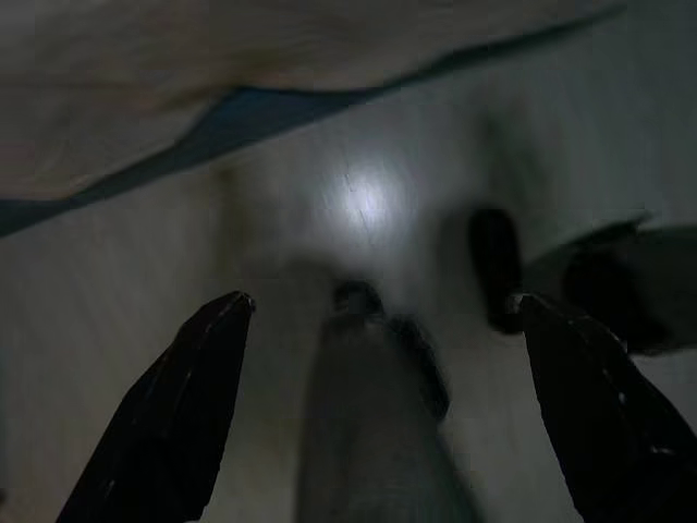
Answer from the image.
Prompt: Compute the depth of the spot at (x=543, y=323) in camera coordinates. A rough figure will do.
Response: 0.10 metres

Prompt: Compute the depth of the spot at (x=293, y=242) in camera coordinates. A rough figure will do.
Response: 0.63 metres

Prompt: Compute the depth of the spot at (x=209, y=320) in camera coordinates. A rough figure will do.
Response: 0.09 metres

Prompt: Compute the depth of the spot at (x=107, y=236) in camera coordinates. A rough figure will do.
Response: 0.62 metres

Prompt: Compute the depth of the spot at (x=304, y=149) in camera coordinates. A rough figure will do.
Response: 0.62 metres

